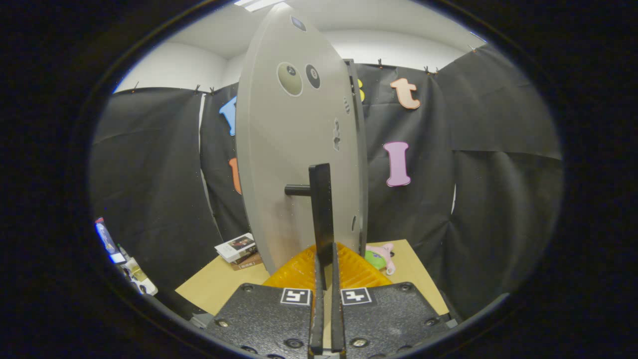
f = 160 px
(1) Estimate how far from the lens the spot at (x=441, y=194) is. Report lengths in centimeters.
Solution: Approx. 83.2 centimetres
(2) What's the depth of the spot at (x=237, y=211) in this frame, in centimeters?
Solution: Approx. 99.8 centimetres
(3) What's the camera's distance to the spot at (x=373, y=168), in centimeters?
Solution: Approx. 91.2 centimetres
